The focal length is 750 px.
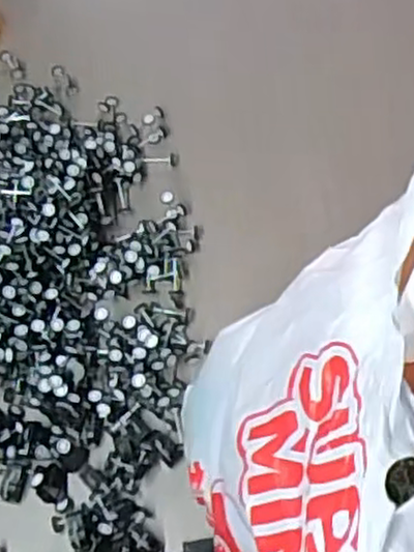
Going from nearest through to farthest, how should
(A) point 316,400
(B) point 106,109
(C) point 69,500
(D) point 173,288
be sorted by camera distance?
(A) point 316,400 < (C) point 69,500 < (D) point 173,288 < (B) point 106,109

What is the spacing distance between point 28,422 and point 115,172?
20.0cm

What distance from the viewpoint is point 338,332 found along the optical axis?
0.330 metres

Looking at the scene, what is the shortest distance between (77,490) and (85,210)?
0.654ft

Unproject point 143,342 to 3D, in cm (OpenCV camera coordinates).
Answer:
(-4.3, 4.4, 51.4)

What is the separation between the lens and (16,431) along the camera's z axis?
0.523 metres

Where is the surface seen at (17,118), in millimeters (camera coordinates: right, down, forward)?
(-157, -131, 626)

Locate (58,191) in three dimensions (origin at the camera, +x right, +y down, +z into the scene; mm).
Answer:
(-108, -62, 551)

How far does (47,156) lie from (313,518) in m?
0.392

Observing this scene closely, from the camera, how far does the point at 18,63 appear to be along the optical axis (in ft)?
2.153

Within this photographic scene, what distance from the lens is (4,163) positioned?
1.876 feet

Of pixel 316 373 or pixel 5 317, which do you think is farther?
pixel 5 317

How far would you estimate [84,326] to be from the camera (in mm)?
545

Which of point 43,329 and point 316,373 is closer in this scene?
point 316,373

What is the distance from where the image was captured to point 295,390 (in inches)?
13.25

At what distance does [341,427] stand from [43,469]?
10.54 inches

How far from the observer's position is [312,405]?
1.075ft

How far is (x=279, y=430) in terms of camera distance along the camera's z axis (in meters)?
0.337

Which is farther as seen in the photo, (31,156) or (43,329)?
(31,156)

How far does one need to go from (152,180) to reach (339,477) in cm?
36.0

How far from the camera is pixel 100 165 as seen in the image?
0.593 meters

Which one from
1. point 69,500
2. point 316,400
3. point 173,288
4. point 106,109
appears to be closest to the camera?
point 316,400

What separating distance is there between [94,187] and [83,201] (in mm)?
16
